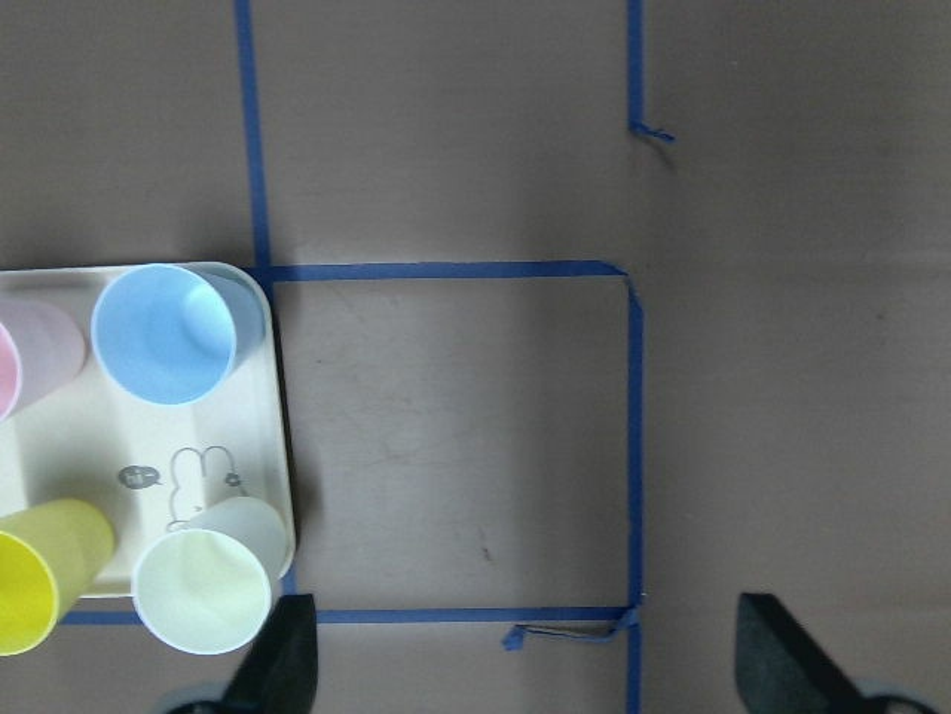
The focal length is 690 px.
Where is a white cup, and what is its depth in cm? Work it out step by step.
Position in the image: (205, 579)
Edge pixels: (147, 625), (287, 538)
Apparent span = sqrt((287 - 147)^2 + (625 - 538)^2) = 165 px
Actual span ≈ 9.5 cm
Depth = focal length * actual span / apparent span = 690 * 9.5 / 165 = 39.7 cm
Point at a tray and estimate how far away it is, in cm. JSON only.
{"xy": [153, 464], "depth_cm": 46.4}
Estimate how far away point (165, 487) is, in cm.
46.7
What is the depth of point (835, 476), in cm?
46.4
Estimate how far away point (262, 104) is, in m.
0.427
